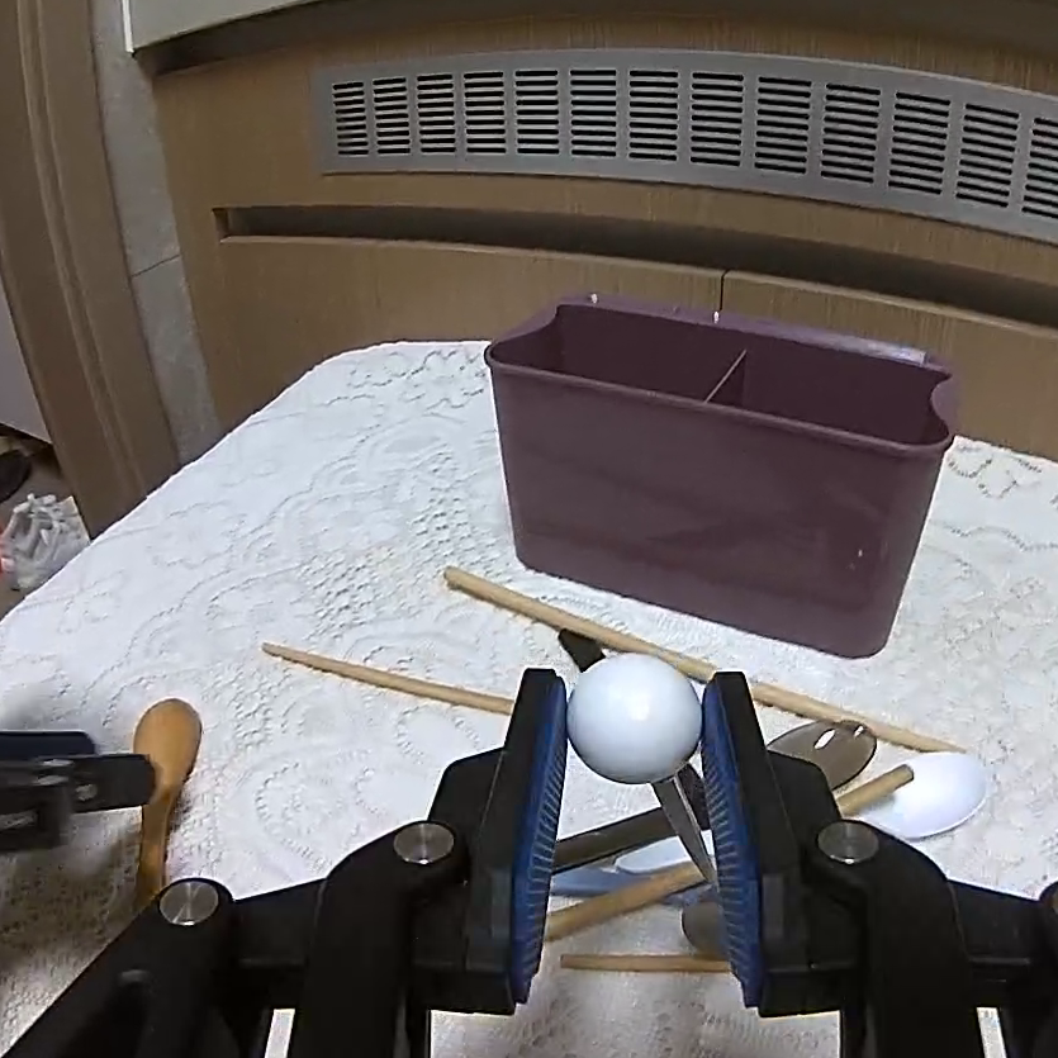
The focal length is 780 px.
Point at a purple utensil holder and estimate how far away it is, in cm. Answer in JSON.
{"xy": [738, 471], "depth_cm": 28.9}
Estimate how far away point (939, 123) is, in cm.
35.7
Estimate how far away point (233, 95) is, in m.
0.506
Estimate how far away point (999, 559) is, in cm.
36.5
